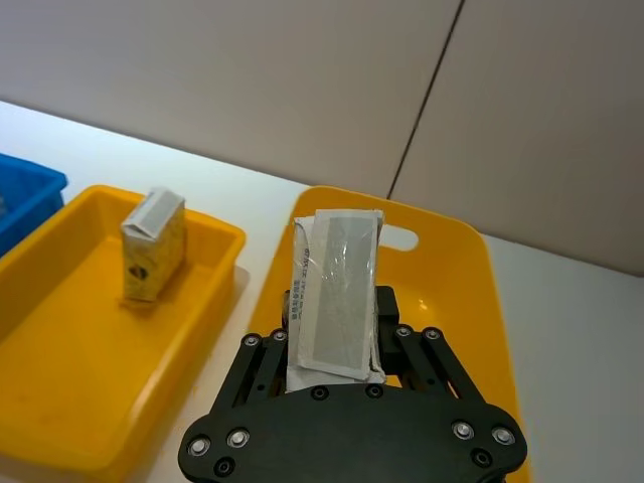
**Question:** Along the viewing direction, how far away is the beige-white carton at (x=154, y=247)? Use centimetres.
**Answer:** 34.7

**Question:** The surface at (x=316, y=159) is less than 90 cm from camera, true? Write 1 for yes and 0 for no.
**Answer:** 1

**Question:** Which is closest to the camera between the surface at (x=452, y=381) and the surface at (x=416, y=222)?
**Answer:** surface at (x=452, y=381)

